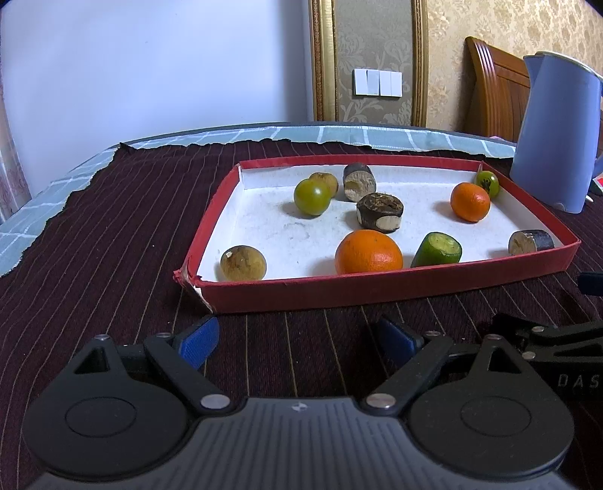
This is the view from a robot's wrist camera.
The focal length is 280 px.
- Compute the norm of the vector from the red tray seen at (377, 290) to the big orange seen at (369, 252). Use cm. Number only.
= 2.2
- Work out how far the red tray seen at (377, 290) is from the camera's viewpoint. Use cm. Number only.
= 15.7
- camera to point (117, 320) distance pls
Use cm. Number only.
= 16.2
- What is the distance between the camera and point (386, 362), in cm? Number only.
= 13.5
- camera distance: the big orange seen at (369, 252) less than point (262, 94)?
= yes
